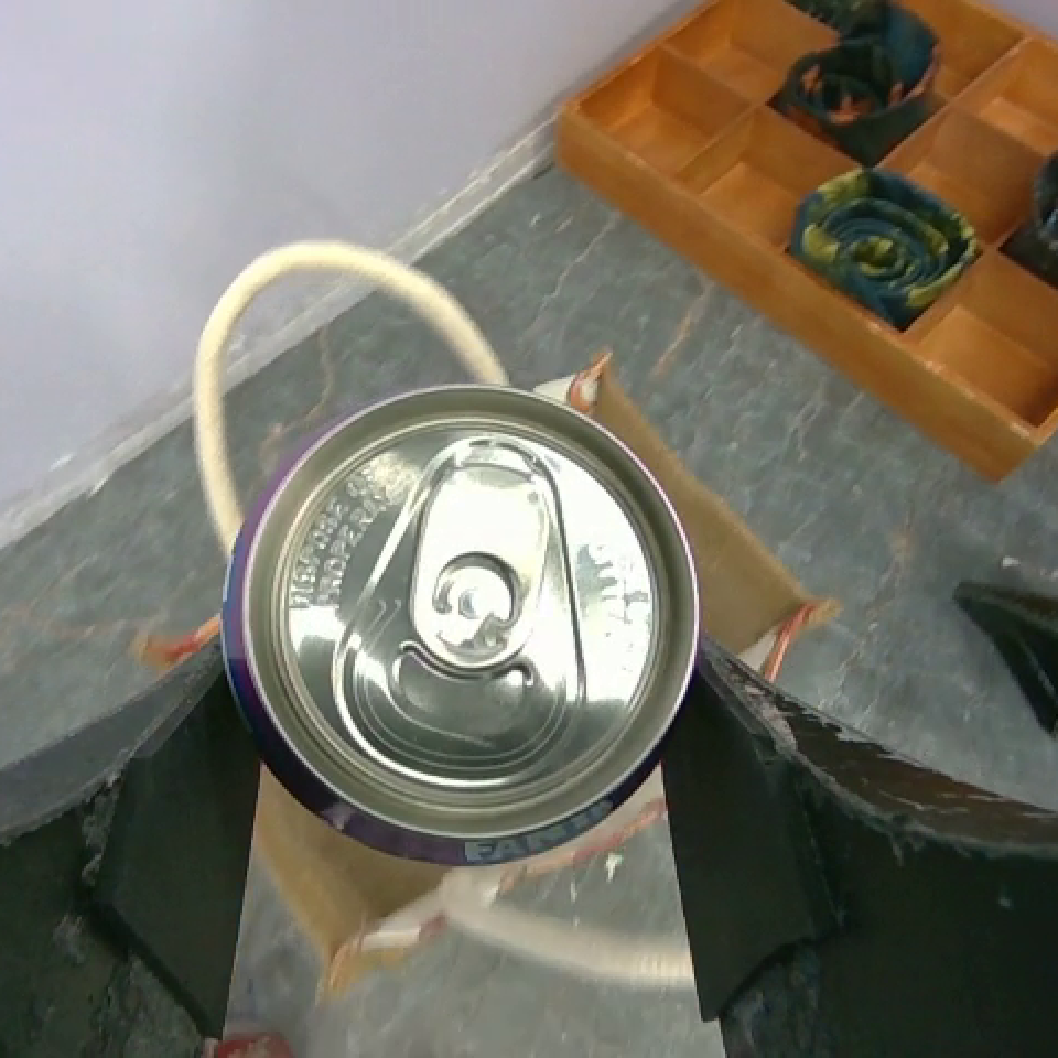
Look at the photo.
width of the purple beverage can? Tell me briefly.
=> In reality, the purple beverage can is 58 mm wide.
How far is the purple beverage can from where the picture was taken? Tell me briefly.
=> The range from the camera to the purple beverage can is 101 mm.
